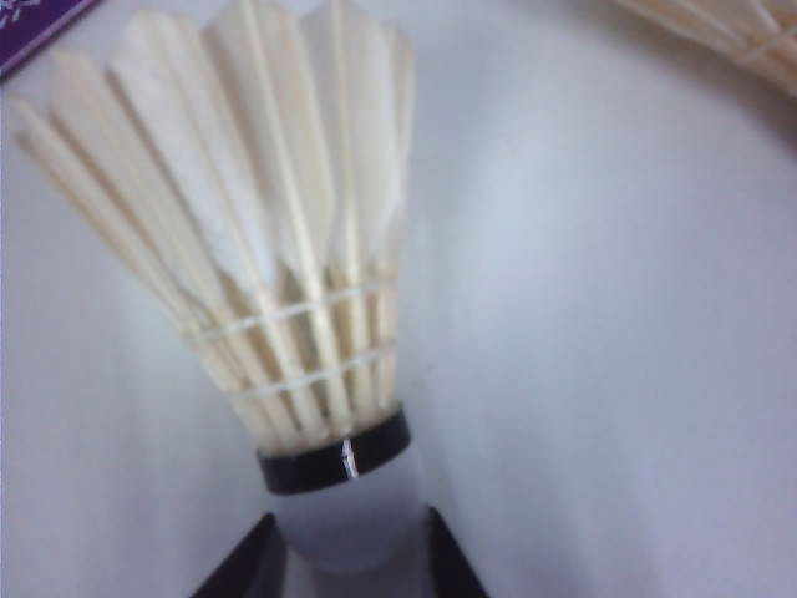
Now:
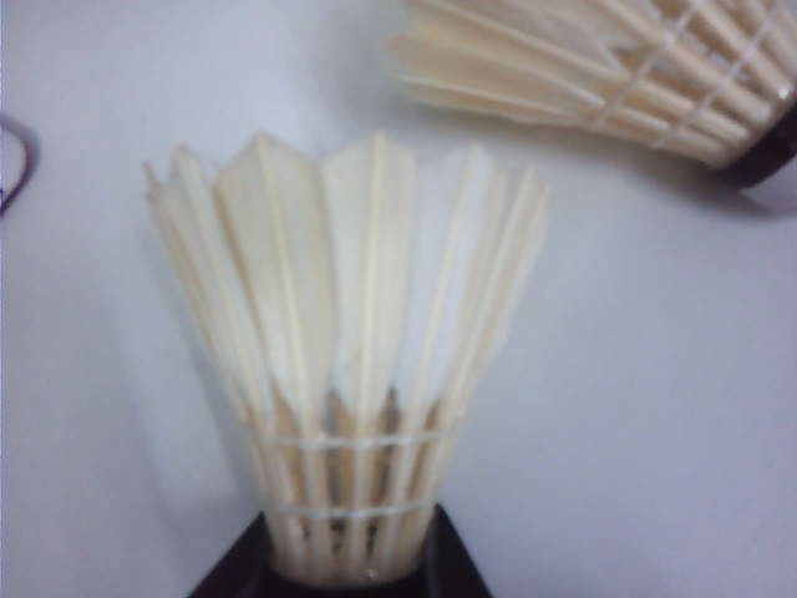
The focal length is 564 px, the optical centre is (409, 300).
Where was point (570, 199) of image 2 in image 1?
[692, 125]
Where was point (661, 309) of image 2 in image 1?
[749, 243]
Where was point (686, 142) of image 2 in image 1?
out of view
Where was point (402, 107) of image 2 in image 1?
out of view
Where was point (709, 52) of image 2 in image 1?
out of view
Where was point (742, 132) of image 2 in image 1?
out of view
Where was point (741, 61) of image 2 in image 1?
out of view
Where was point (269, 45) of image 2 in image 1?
out of view
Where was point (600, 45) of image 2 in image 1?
out of view
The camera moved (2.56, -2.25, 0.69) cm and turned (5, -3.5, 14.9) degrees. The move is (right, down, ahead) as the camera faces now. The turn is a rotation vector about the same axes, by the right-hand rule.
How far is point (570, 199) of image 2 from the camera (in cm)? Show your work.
Same point in image 1: (692, 125)
Lens distortion: small
Corrected for the turn = (692, 125) rotated by (-5, 3.5, -14.9) degrees = (678, 102)
Disparity in x = 678 - 570 = 108 px
Pixels from centre = 678 - 409 = 269 px
Depth = (focal length × move right - pixels from centre × move ahead) / disparity = (564 × 2.56 - 269 × 0.69) / 108 = (1443.84 - 185.61) / 108 = 1258.23 / 108 = 11.7 cm
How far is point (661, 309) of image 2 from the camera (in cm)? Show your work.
Same point in image 1: (749, 243)
Lens distortion: small
Corrected for the turn = (749, 243) rotated by (-5, 3.5, -14.9) degrees = (772, 198)
Disparity in x = 772 - 661 = 111 px
Pixels from centre = 772 - 409 = 363 px
Depth = (focal length × move right - pixels from centre × move ahead) / disparity = (564 × 2.56 - 363 × 0.69) / 111 = (1443.84 - 250.47) / 111 = 1193.37 / 111 = 10.8 cm
